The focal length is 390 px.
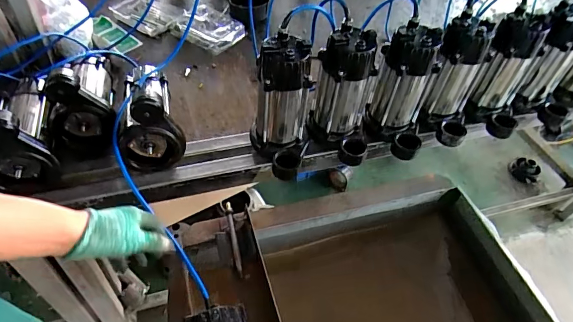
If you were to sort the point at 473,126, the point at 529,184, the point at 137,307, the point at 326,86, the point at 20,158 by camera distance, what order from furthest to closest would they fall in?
the point at 529,184, the point at 137,307, the point at 473,126, the point at 326,86, the point at 20,158

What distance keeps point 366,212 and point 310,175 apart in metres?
1.00

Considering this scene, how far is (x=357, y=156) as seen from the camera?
0.78m

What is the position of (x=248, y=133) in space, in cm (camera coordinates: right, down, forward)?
(-8.3, -6.0, 83.3)

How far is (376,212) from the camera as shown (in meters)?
0.79

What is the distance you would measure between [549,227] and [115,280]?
1.76 m

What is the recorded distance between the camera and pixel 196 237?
0.68 metres

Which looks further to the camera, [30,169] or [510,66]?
[510,66]

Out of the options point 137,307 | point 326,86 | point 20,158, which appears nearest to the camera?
point 20,158

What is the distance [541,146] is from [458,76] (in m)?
1.44

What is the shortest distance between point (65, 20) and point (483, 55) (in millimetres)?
929

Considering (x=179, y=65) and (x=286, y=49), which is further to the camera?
(x=179, y=65)

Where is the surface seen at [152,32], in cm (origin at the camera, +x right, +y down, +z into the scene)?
(-37.1, -35.4, 105.3)

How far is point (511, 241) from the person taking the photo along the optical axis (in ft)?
5.63

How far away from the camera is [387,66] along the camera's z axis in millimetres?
774

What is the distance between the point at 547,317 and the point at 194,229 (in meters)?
0.62

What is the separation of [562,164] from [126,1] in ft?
6.55

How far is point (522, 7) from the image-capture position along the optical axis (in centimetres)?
81.1

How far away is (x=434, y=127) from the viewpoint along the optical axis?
915 millimetres

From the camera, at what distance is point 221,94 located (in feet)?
3.12

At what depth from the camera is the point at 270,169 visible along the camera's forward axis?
0.80m

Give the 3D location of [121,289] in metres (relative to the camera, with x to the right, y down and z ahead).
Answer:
(-0.492, 0.382, 1.152)
